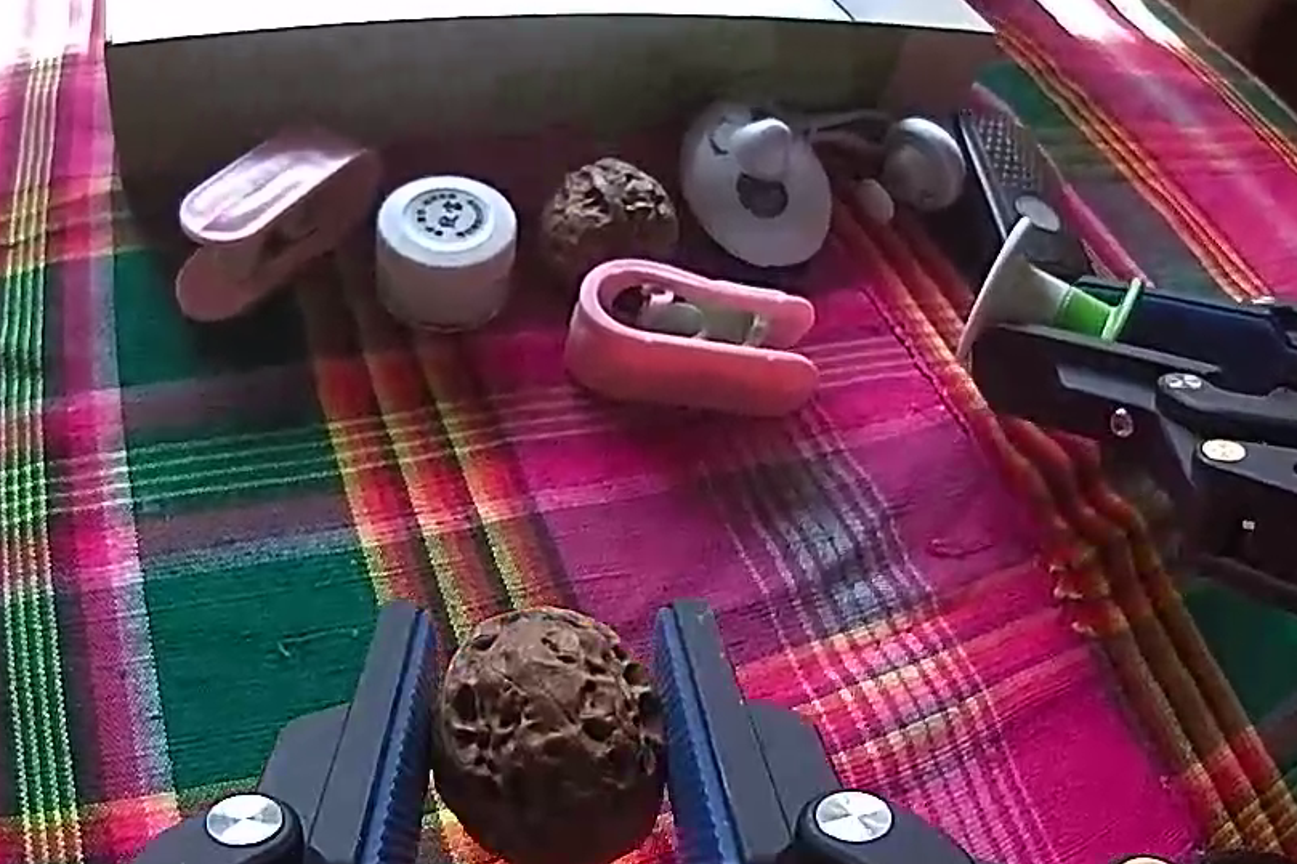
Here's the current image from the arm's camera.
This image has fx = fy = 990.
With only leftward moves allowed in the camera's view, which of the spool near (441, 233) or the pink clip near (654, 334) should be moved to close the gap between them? the pink clip
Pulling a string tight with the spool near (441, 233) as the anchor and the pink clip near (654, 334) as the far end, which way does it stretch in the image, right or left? right
